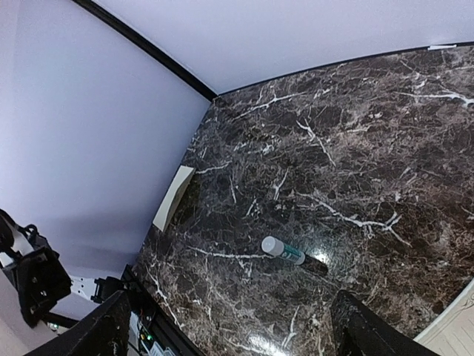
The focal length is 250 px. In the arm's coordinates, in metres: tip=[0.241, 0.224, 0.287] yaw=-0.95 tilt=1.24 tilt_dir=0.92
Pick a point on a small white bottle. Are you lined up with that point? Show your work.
Small white bottle: pixel (272, 246)
Where the gripper would land if it went straight down: (376, 320)
Error right in the image ≈ -0.101 m
Error up in the image ≈ 0.120 m
Image right, in the arm's axes = (cos(yaw), sin(yaw)) = (cos(-0.95), sin(-0.95)) = (0.582, -0.813)
Image up, in the arm's axes = (-sin(yaw), cos(yaw)) = (0.813, 0.582)
Move = error right × image right + error up × image up = -0.101 × (0.582, -0.813) + 0.120 × (0.813, 0.582) = (0.039, 0.152) m
New position = tip + move = (0.241, 0.224) + (0.039, 0.152) = (0.280, 0.376) m
Length of the move = √(0.039² + 0.152²) = 0.157 m
Lined up (within 0.02 m)? 0.157 ≥ 0.02, so no
